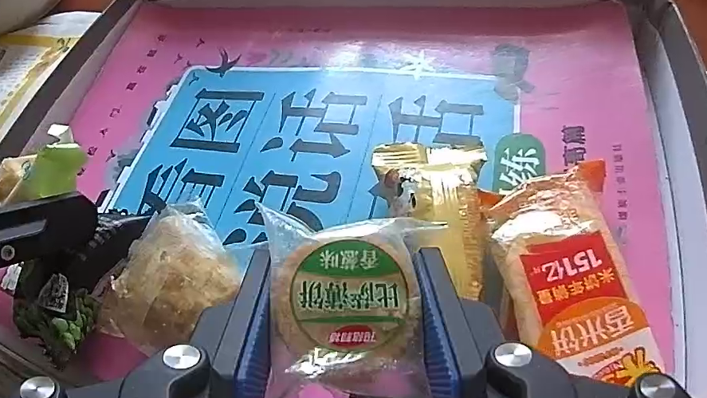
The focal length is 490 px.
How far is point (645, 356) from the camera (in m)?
0.099
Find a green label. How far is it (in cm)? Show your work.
Pixel: (347, 289)
Opposite edges: (291, 295), (408, 295)
Apparent span = 408 - 291 = 117 px
Physical span ≈ 2.5 cm
Depth = focal length × physical span / apparent span = 490 × 2.5 / 117 = 10.5 cm
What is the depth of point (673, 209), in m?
0.150
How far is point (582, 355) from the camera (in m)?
0.106
